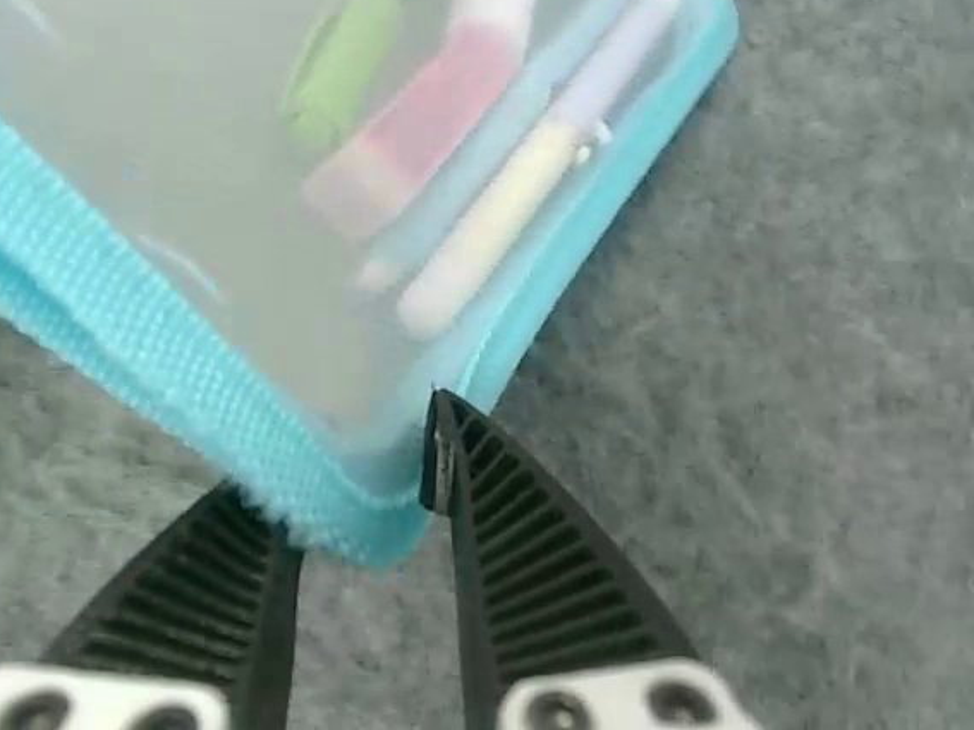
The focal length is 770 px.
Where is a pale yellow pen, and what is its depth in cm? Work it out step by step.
Position in the image: (502, 213)
Endpoints: (521, 144), (561, 176)
Apparent size = sqrt((561 - 521)**2 + (176 - 144)**2) = 51 px
True size ~ 1.3 cm
Depth = focal length * true size / apparent size = 770 * 1.3 / 51 = 19.6 cm
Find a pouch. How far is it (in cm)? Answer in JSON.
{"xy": [131, 129], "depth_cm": 17.7}
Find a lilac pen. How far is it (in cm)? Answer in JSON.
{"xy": [615, 54], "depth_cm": 20.4}
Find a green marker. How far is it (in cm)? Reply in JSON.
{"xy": [342, 71], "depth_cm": 19.2}
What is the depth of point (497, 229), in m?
0.19
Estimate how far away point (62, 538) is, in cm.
17.5
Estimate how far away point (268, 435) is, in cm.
11.4
